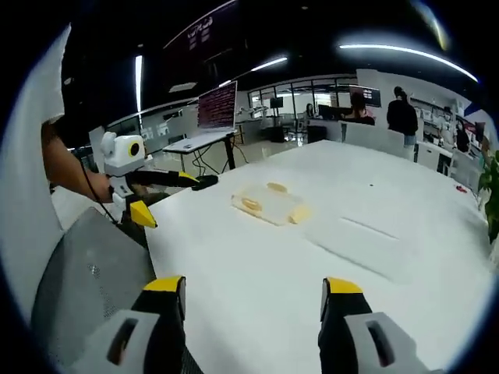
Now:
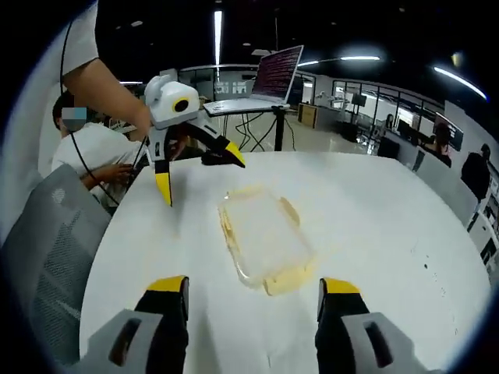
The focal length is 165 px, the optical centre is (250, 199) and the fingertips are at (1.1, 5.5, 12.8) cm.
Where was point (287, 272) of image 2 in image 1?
[297, 210]
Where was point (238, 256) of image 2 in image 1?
[266, 217]
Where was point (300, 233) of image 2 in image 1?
[289, 196]
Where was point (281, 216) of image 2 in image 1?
[273, 193]
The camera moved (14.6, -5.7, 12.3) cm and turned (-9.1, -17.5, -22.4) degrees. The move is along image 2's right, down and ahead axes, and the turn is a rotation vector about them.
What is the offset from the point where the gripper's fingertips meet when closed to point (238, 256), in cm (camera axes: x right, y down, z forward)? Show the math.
Same point in image 1: (266, 217)
Lens distortion: small
Corrected for the turn = (266, 217) rotated by (9.1, 17.5, 22.4) degrees = (315, 207)
Parallax in x = 315 - 238 = 77 px
Pixels from centre = 315 - 250 = 65 px
Depth = (focal length × move right - pixels from centre × move ahead) / parallax = (165 × 14.6 - 65 × 12.3) / 77 = (2409 - 799.5) / 77 = 1609.5 / 77 = 20.9 cm
Right of the camera ≈ -1.5 cm
Down from the camera ≈ 7.6 cm
From the fingertips = (right, down, depth) - fingertips = (-1.5, 7.6, 20.9) - (1.1, 5.5, 12.8) = (-2.6, 2.1, 8.1) cm
Between the fingers? no
